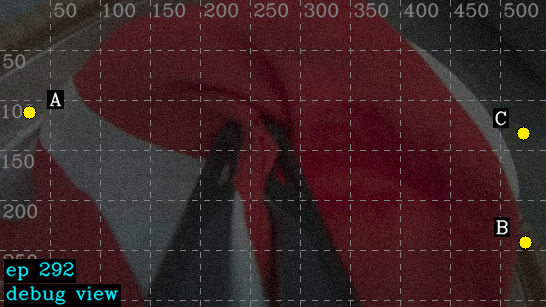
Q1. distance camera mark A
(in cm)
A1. Roughly 12.8cm from the viewpoint.

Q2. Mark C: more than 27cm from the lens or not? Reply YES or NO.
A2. YES

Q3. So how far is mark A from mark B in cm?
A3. That's roughly 19.4cm.

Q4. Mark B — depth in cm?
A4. Looks like 17.0cm.

